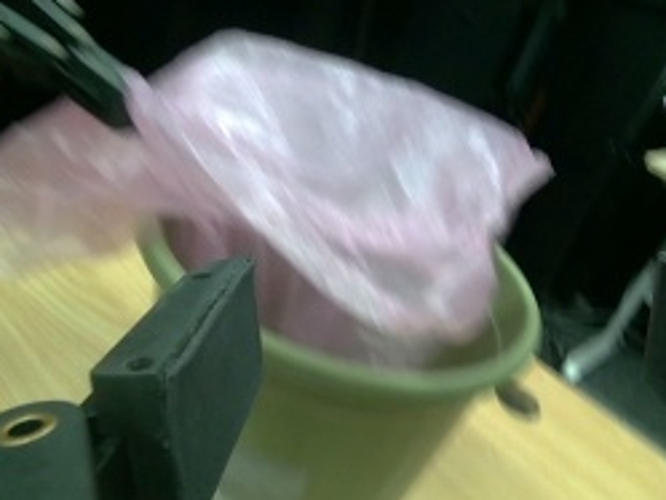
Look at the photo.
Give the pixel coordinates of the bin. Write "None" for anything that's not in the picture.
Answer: (375,463)
